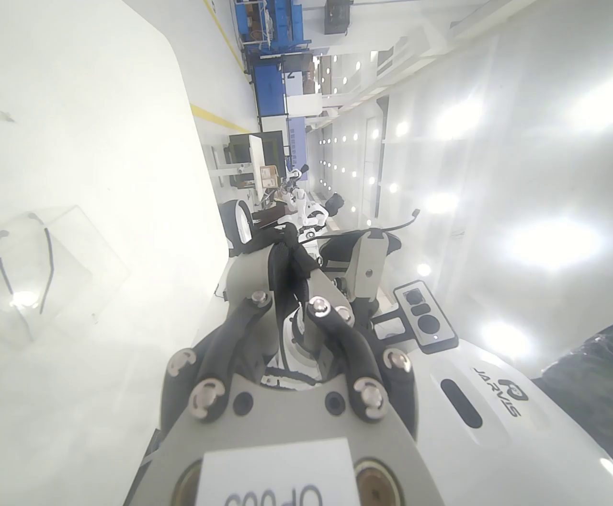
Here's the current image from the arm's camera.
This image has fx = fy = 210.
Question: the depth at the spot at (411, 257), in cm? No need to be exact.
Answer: Approximately 492 centimeters.

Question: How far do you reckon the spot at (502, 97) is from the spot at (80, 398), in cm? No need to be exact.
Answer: About 502 centimeters, straight-line.

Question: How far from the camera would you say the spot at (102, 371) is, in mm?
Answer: It's about 256 millimeters away.

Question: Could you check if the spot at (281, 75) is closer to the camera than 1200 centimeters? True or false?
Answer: True.

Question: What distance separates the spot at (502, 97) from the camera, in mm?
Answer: It's about 3148 millimeters away.

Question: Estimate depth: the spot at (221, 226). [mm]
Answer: I'd say 755 millimeters.

